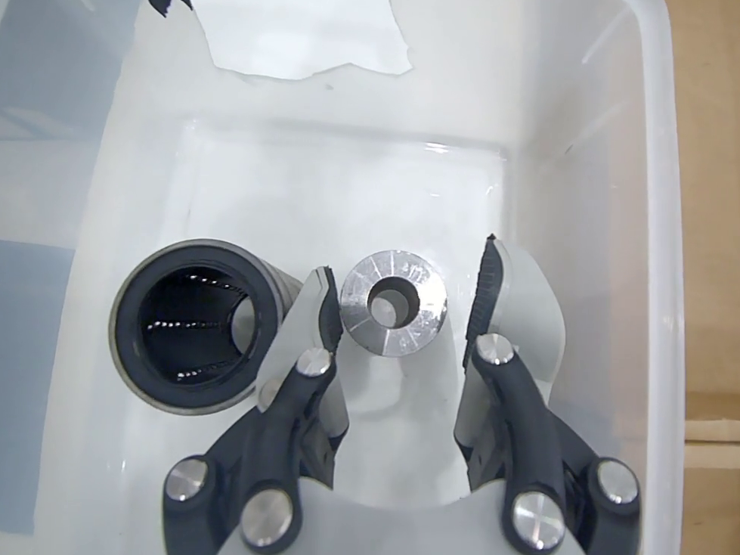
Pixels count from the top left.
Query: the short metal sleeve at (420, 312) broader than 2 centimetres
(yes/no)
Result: yes
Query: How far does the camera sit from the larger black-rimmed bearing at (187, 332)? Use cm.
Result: 12.5 centimetres
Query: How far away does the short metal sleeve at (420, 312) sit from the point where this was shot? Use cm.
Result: 12.8 centimetres
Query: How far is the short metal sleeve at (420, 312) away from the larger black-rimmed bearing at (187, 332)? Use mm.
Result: 82 millimetres
